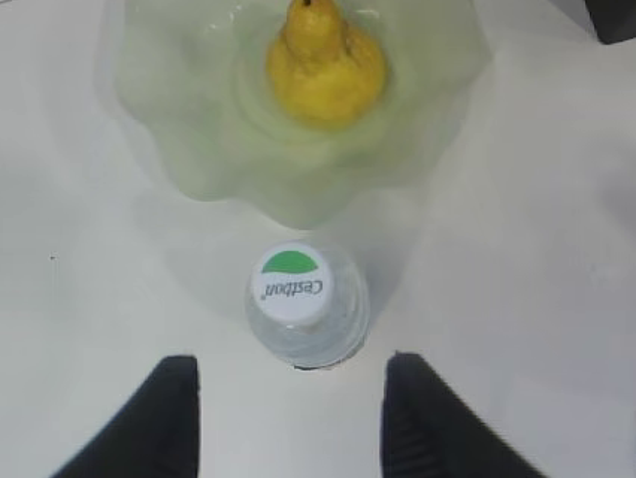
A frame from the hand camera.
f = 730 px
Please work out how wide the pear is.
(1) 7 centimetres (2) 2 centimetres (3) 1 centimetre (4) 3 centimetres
1
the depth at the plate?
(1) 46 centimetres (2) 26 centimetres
1
